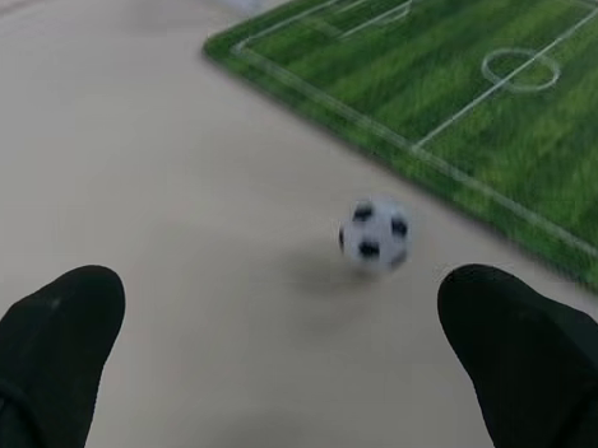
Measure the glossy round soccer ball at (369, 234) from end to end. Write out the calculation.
Physical span ~ 2.3 cm
Edge pixels: (339, 234), (411, 234)
Span in pixels = 411 - 339 = 72 px
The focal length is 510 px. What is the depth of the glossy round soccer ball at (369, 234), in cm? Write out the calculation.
Distance = focal length * physical span / span in pixels = 510 * 2.3 / 72 = 16.3 cm
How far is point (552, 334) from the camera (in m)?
0.07
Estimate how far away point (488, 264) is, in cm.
16.7
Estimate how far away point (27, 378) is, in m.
0.06
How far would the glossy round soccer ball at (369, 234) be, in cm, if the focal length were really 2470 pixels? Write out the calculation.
Distance = focal length * physical span / span in pixels = 2470 * 2.3 / 72 = 78.9 cm
